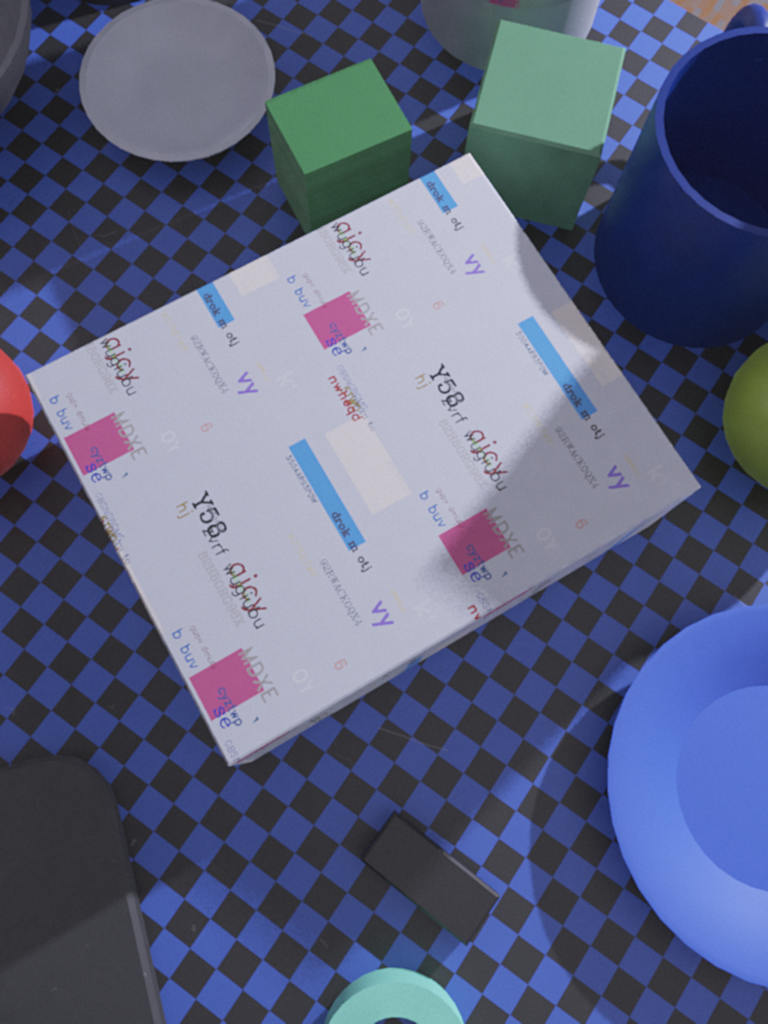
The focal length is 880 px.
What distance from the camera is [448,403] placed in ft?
1.055

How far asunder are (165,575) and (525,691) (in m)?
0.152

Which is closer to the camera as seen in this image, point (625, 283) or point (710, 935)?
point (710, 935)

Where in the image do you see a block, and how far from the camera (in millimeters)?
(430,877), 328 millimeters

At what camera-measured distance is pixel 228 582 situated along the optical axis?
0.303m

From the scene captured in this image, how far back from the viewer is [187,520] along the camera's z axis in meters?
0.308

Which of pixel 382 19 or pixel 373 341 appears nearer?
pixel 373 341

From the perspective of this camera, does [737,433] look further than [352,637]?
Yes

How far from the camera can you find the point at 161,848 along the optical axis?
13.35 inches

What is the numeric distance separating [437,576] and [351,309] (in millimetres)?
106

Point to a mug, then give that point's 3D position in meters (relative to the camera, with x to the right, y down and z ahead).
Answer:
(673, 232), at (0.110, -0.106, 0.334)

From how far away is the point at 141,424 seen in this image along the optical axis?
0.317m

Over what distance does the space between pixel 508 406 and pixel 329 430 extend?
0.066 metres

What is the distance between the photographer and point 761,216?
410 mm

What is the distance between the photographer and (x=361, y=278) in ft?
1.094

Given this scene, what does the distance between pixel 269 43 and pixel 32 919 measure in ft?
1.325

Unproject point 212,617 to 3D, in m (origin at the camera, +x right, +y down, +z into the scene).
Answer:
(-0.059, 0.036, 0.300)

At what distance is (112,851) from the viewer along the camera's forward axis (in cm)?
32.9

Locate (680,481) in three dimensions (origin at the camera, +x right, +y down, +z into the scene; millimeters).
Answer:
(107, -11, 316)
